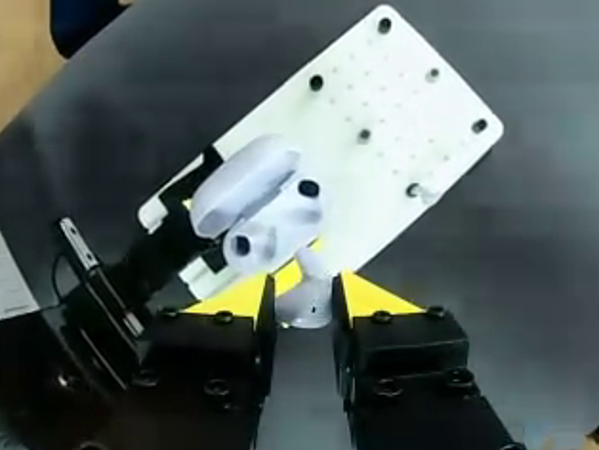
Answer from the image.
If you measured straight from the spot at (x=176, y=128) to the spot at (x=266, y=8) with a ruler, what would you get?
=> 0.141m
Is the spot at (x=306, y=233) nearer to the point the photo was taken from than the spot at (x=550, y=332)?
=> yes
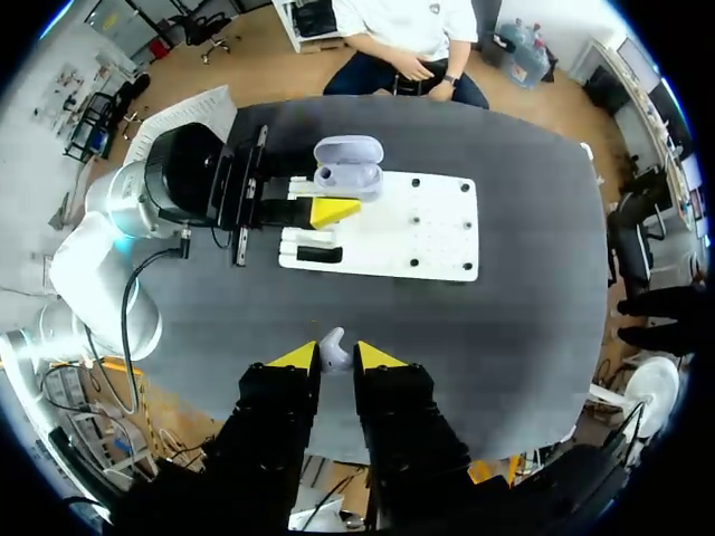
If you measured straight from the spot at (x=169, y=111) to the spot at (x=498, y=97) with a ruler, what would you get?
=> 1.824m
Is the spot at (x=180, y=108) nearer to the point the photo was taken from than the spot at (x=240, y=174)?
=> no
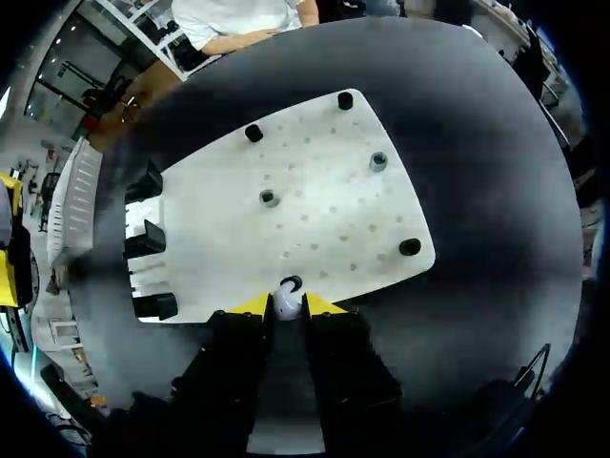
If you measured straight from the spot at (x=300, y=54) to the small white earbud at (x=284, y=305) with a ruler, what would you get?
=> 0.255m
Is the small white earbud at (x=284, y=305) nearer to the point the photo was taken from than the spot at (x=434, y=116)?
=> yes
